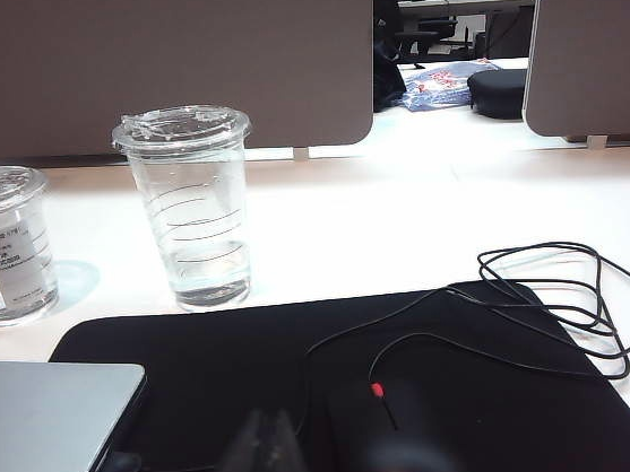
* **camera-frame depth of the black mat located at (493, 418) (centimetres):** 29.0
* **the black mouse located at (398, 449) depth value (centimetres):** 24.4
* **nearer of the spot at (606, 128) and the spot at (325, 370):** spot at (325, 370)
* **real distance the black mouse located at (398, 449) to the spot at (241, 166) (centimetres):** 22.4
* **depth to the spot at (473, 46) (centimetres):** 322.2
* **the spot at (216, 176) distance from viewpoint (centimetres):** 35.9
